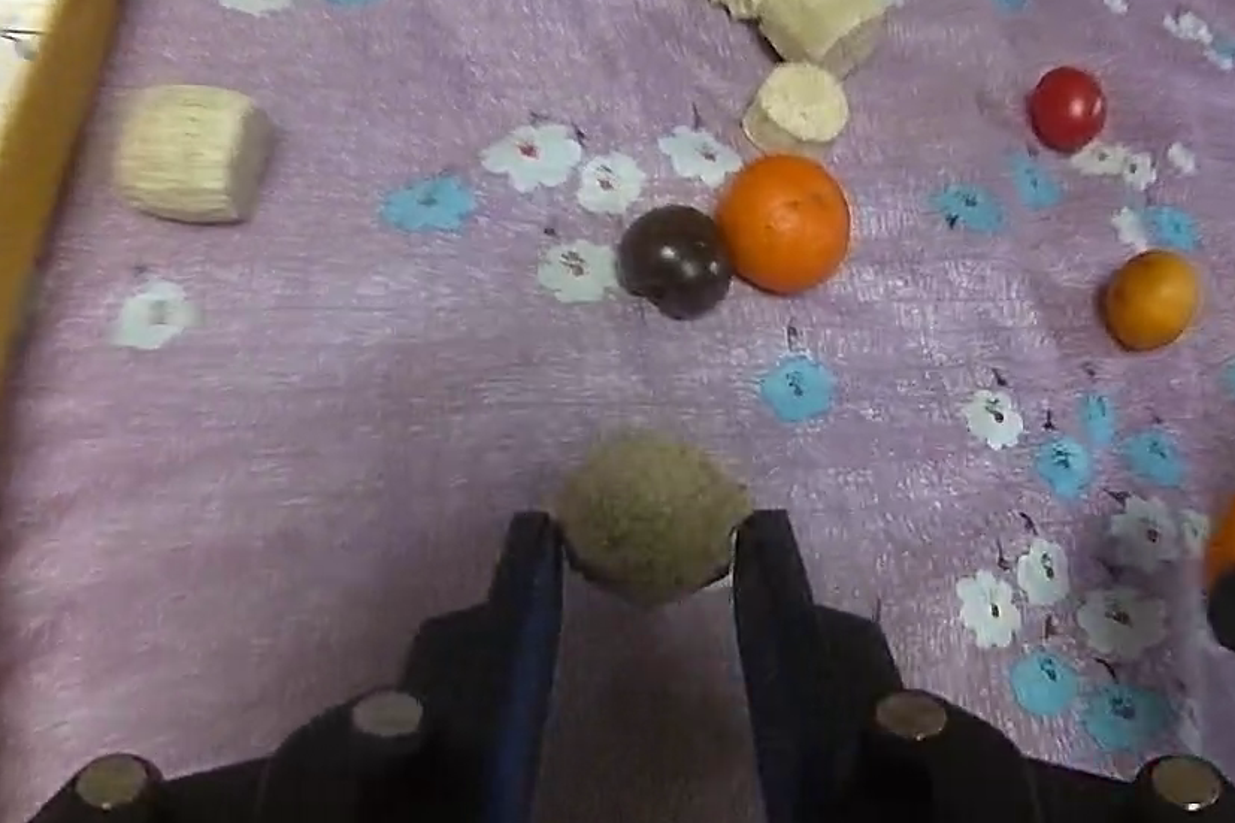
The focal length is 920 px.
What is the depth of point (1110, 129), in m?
0.329
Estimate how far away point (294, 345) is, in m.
0.190
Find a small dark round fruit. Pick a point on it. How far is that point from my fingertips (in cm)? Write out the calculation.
Where the fingertips would meet: pixel (640, 539), depth ≈ 13.1 cm
Small dark round fruit: pixel (669, 260), depth ≈ 21.1 cm
Ahead = object depth - fingertip depth = 21.1 - 13.1 = 8.0 cm
Right of the fingertips ≈ 0.7 cm
Down from the fingertips ≈ -4.4 cm
Distance = sqrt(ahead^2 + right^2 + down^2) = sqrt(8.0^2 + 0.7^2 + (-4.4)^2) = 9.2 cm
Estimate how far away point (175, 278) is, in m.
0.191
